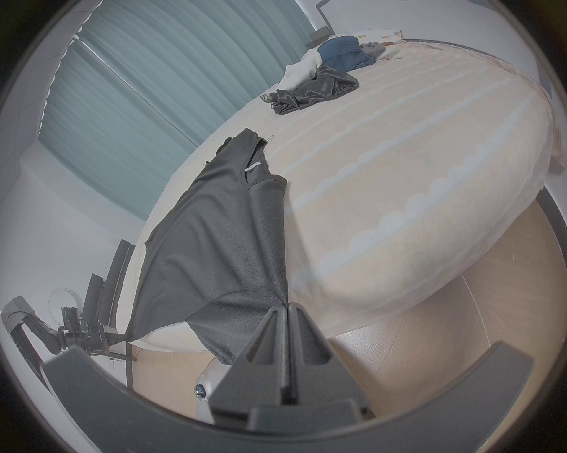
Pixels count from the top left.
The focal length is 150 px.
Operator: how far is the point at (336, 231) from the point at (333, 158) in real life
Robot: 10.2 centimeters
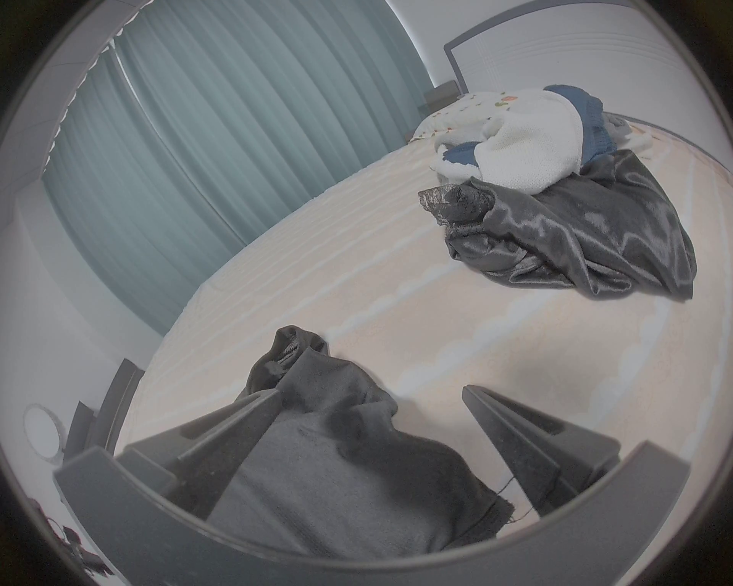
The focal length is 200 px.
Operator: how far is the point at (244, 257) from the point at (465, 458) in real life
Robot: 94.8 centimeters
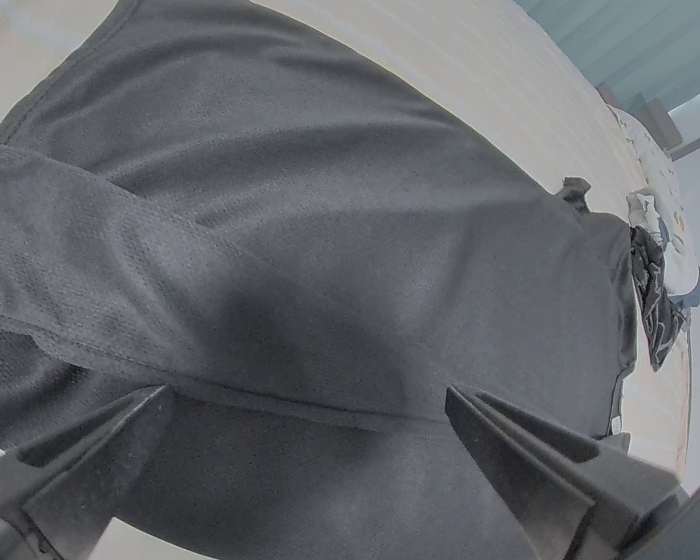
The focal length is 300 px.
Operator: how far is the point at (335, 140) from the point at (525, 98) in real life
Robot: 36.3 centimeters
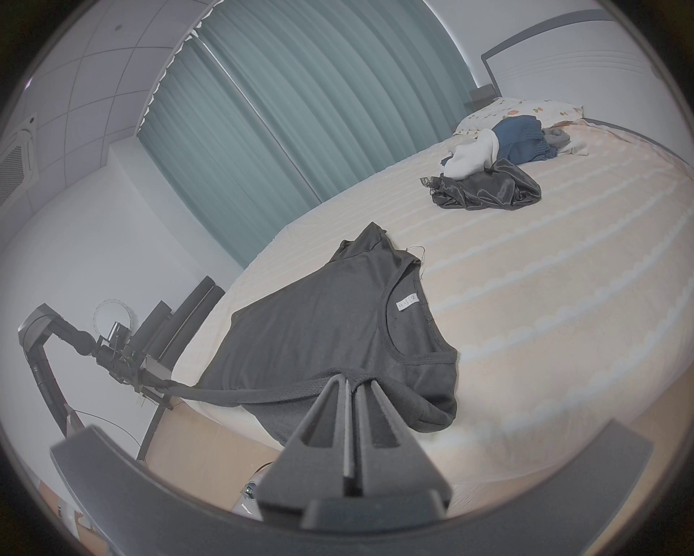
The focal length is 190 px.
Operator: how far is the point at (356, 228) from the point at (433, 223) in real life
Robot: 27.5 centimeters
